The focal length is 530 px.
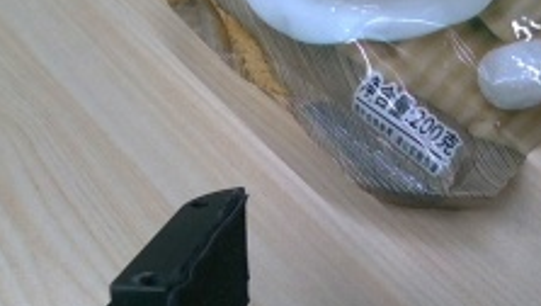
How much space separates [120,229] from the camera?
0.554 ft

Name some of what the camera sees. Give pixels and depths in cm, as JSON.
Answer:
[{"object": "packet", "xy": [423, 27], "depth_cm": 14.8}]

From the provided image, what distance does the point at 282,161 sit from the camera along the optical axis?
167mm

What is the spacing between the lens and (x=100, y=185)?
0.589ft

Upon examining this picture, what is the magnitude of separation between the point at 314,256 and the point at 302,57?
60 mm

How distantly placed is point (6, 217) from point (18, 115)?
4.2cm

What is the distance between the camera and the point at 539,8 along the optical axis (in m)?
0.149

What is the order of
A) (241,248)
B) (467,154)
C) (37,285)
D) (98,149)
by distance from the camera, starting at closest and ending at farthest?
(241,248) < (467,154) < (37,285) < (98,149)

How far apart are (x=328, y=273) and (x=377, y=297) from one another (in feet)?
0.050

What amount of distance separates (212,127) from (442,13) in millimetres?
82

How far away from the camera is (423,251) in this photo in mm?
140

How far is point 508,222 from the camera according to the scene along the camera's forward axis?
0.138 m

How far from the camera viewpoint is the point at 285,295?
144 mm

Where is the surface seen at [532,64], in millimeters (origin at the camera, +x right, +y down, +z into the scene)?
(74, -25, 141)

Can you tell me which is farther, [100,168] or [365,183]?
[100,168]

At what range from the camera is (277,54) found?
0.555 ft

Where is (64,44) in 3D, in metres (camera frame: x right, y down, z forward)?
(-0.078, -0.041, 0.220)

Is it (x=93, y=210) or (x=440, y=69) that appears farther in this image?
(x=93, y=210)
